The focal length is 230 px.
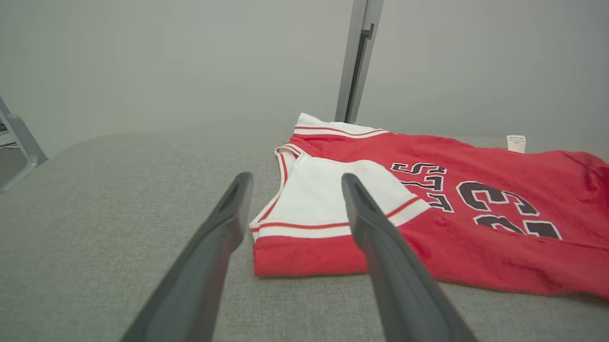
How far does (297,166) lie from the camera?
0.907 feet

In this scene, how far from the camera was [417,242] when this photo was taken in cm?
19.3

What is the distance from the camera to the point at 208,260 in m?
0.064

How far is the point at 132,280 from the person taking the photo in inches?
6.84

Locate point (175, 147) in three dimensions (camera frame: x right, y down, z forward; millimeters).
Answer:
(-189, -21, 336)

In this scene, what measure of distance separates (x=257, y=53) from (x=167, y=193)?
1.487ft

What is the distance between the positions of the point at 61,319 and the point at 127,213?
99 mm

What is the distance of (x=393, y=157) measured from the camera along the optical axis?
0.326m

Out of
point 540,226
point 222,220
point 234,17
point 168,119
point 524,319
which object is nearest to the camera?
point 222,220

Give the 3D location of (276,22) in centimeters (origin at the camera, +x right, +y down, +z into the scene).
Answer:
(-6.8, -33.1, 54.3)

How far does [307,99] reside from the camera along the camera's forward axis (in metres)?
0.658

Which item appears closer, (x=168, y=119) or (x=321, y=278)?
(x=321, y=278)

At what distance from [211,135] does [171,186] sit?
13.5 cm

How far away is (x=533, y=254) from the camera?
0.186 metres

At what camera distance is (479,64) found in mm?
609

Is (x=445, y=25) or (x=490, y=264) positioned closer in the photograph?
(x=490, y=264)

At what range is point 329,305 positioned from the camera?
6.55 inches

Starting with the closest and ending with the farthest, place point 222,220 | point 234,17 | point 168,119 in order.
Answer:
point 222,220 < point 234,17 < point 168,119

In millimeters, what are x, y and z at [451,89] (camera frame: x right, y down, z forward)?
(408, -207, 647)

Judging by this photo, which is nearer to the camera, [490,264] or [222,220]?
[222,220]

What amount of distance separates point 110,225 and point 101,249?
2.8cm

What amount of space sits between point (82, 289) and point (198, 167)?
16.2cm

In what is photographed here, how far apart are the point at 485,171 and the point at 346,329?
10.41 inches
